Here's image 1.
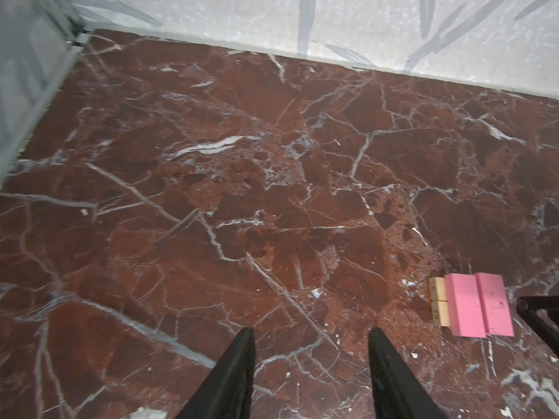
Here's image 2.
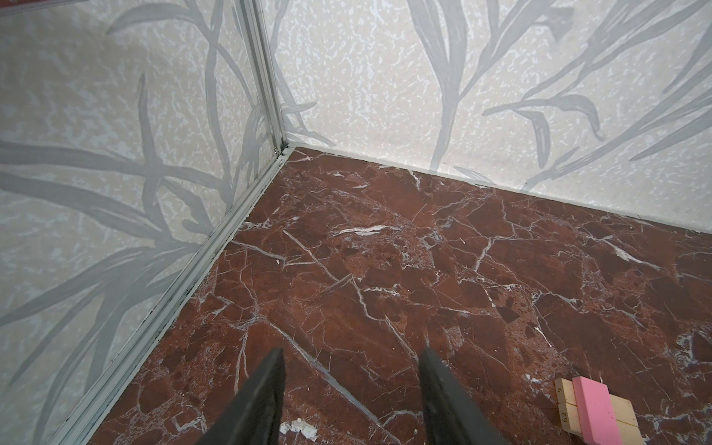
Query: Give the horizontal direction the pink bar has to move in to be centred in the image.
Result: left
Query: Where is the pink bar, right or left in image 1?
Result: right
